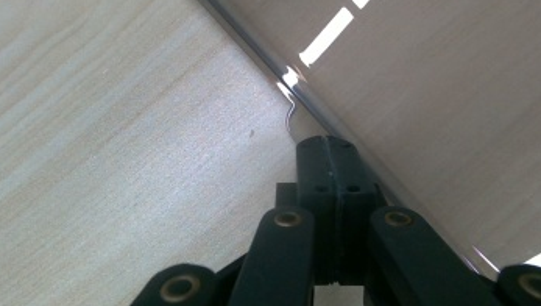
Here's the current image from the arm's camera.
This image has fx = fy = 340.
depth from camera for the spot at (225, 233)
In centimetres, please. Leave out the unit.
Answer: 11.5
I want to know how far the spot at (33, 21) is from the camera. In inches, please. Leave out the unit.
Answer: 4.8
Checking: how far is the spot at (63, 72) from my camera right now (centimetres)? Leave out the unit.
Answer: 12.1
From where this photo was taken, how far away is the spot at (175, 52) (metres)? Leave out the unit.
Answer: 0.119
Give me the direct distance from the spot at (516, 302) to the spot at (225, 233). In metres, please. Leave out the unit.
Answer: 0.084
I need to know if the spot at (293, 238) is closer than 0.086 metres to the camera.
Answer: yes
